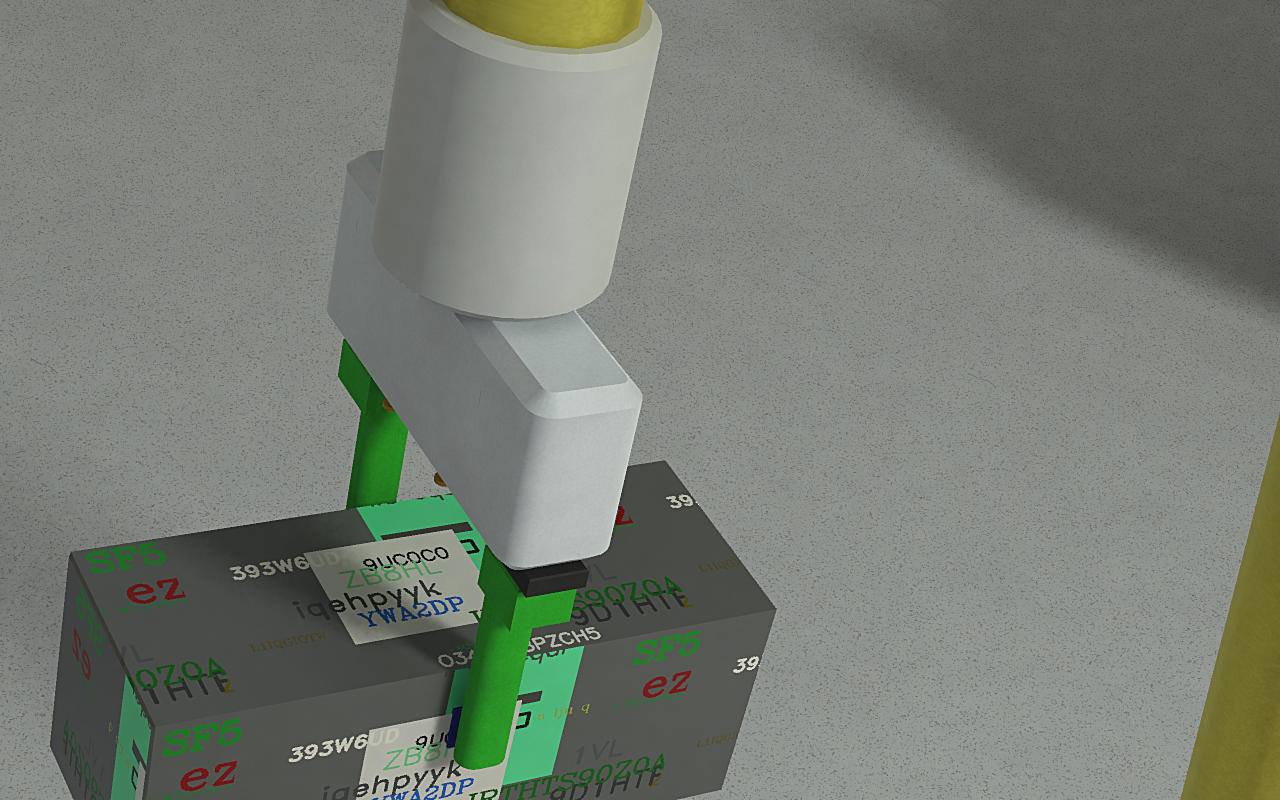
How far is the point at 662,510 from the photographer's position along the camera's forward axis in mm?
773

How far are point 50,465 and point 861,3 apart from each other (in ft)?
2.710

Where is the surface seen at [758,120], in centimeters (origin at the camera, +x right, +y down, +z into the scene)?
(7.8, -18.4, 174.0)

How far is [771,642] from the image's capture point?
4.229 ft

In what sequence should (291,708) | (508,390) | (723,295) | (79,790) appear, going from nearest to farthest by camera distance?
1. (508,390)
2. (291,708)
3. (79,790)
4. (723,295)

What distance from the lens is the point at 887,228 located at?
1650 mm

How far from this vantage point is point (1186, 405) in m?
1.536

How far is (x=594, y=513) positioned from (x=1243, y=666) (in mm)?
235

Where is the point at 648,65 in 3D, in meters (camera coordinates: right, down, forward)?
(0.002, -0.079, 0.626)

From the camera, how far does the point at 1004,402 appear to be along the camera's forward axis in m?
1.505

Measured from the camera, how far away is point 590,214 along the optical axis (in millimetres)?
637

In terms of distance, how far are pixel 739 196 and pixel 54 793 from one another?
2.235 feet

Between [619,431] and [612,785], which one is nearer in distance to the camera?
[619,431]

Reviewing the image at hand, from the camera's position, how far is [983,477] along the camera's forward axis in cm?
143.9

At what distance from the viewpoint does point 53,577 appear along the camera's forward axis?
48.74 inches

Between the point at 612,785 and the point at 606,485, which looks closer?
the point at 606,485

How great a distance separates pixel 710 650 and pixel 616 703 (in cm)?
3.1

